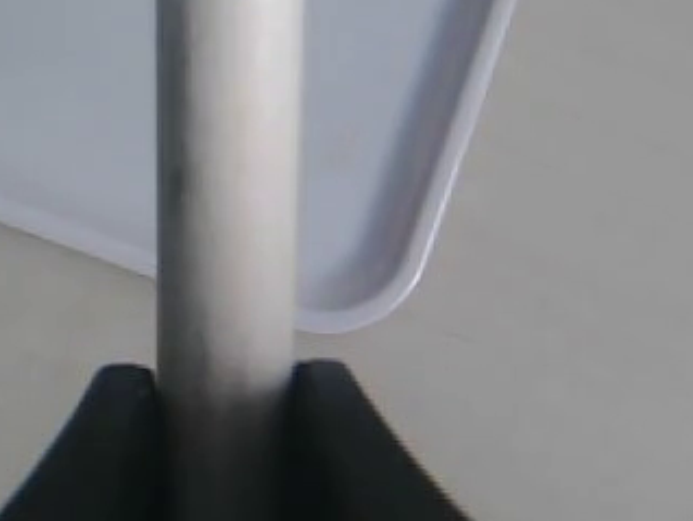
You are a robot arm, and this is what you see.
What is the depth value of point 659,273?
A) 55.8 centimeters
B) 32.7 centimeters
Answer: B
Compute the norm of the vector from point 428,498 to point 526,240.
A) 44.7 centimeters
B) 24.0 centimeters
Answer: B
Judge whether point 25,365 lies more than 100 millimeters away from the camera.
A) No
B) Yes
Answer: B
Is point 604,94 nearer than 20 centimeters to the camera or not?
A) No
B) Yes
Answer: A
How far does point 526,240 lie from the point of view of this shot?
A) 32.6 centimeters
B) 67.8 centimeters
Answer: A
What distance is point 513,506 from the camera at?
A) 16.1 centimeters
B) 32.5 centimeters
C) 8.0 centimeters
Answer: B
